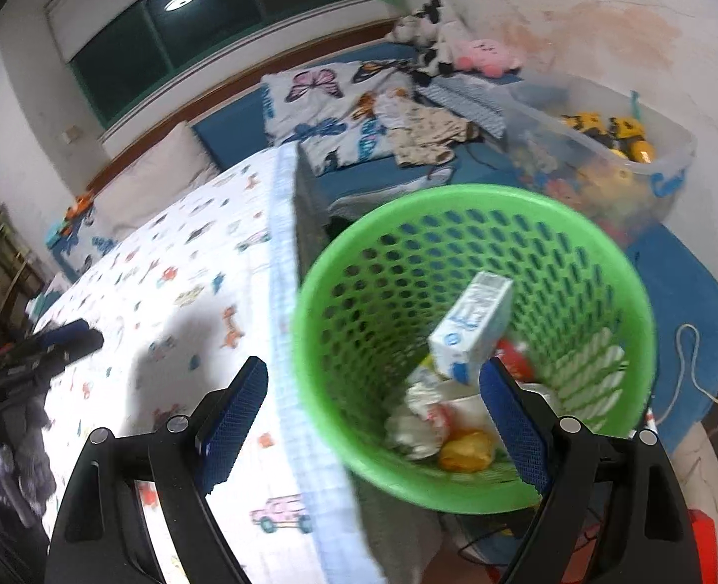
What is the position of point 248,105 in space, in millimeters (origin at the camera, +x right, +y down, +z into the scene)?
(-456, -740, 1017)

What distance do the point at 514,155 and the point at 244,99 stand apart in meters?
1.023

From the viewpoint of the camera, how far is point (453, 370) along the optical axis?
0.934 ft

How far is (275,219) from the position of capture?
1.165 ft

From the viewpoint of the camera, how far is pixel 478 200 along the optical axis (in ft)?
0.879

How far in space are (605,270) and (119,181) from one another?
4.995 feet

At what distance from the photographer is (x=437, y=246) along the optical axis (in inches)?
12.25

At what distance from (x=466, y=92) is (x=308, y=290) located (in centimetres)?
94.1

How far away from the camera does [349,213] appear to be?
0.821 m

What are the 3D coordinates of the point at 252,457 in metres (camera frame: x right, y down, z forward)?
(-0.076, 0.117, 0.187)

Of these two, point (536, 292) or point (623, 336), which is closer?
point (623, 336)

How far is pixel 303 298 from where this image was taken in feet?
0.773

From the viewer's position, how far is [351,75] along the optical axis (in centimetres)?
94.9

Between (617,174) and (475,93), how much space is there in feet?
1.931

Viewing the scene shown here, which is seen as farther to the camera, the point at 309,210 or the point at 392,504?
the point at 309,210

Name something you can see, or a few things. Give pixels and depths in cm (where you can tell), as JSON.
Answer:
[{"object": "cord", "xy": [697, 342]}, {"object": "green perforated waste basket", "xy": [476, 234], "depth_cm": 29.5}, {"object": "yellow wrapper", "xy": [465, 450], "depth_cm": 22.9}, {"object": "blue mat", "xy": [680, 305]}]

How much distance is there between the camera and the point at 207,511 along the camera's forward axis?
0.046 m

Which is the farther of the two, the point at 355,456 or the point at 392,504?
the point at 392,504
